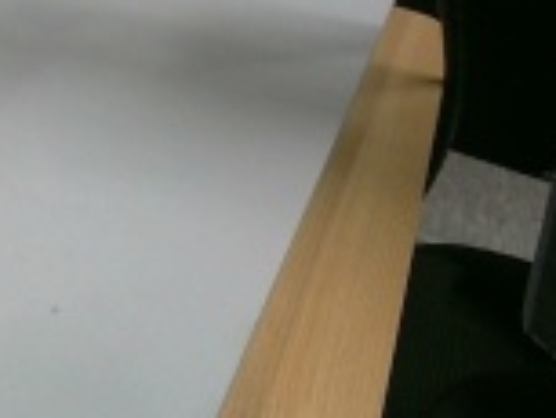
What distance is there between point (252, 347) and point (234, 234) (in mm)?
38

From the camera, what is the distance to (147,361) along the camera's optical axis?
211 millimetres

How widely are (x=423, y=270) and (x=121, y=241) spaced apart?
15.1cm

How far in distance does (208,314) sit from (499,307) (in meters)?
0.15

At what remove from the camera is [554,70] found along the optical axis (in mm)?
1275

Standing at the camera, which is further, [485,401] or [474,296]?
[474,296]

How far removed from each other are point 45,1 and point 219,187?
0.16 metres

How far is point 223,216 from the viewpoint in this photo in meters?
0.27

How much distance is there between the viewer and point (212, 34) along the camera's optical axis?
15.24 inches

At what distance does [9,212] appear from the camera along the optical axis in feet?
0.79

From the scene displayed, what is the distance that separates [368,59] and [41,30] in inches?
6.52

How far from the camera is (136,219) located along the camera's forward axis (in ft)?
0.84

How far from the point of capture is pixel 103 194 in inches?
10.33

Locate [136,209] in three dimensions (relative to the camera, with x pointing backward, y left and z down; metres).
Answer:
(-0.261, 0.048, 0.000)

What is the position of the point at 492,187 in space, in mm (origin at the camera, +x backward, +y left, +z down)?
(-1572, -377, -44)

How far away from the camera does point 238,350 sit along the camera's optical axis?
22.4 cm

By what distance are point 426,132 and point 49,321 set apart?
0.805 ft

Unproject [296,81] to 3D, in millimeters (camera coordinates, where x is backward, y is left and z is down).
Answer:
(-367, -7, -58)

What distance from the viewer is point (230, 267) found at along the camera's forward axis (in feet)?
0.82
